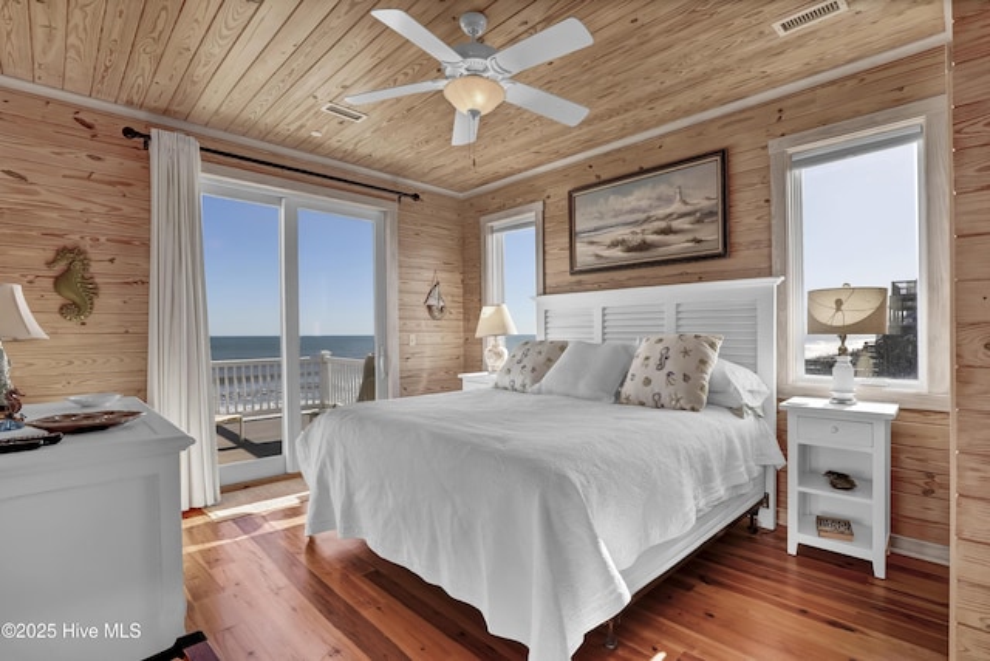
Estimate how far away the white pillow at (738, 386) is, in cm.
274.0
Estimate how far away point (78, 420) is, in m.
1.444
